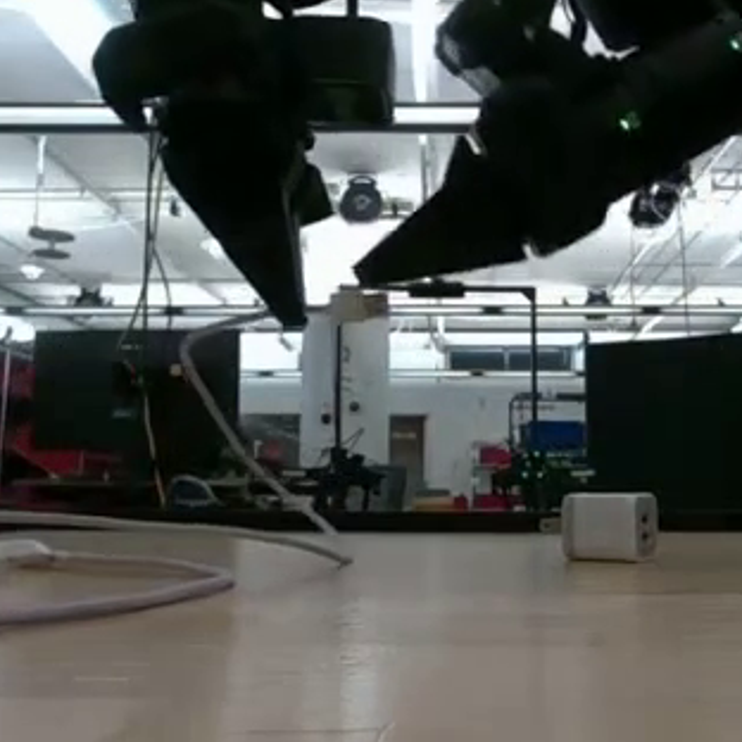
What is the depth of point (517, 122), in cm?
27.3
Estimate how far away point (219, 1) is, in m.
0.28
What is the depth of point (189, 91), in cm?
29.7
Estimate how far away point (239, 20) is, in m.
0.28
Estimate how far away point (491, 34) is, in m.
0.32
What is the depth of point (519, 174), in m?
0.28
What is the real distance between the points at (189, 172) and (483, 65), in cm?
13.4
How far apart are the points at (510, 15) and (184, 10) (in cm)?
12.6
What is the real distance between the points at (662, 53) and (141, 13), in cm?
23.5
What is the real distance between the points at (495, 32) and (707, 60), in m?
0.10
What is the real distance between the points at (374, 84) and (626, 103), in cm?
11.2
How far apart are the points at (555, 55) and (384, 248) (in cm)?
11.1
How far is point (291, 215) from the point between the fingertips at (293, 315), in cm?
5.0
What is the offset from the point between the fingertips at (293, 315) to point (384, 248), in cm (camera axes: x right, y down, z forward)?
4.3, -2.9, -1.0
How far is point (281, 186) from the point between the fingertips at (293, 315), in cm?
5.8
